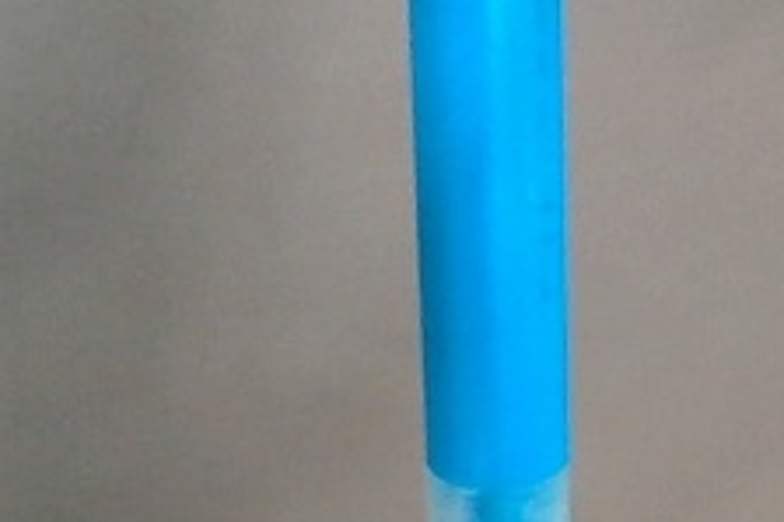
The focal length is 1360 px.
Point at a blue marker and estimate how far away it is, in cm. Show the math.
Location: (488, 110)
Edges: (415, 120), (569, 117)
Span in the image = sqrt((569 - 415)**2 + (120 - 117)**2) = 154 px
True span ~ 1.5 cm
Depth = focal length * true span / span in the image = 1360 * 1.5 / 154 = 13.2 cm
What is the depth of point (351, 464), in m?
0.345
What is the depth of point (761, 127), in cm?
34.0
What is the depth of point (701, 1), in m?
0.320
